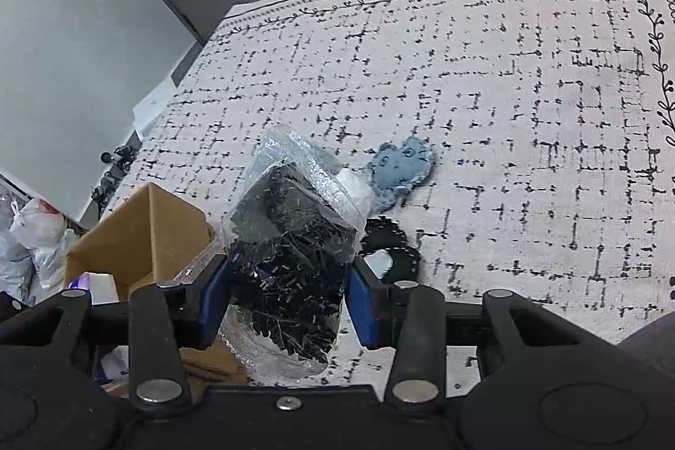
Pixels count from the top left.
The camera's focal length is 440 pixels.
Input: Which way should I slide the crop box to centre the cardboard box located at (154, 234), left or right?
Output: left
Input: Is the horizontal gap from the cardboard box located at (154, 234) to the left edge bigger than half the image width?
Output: no
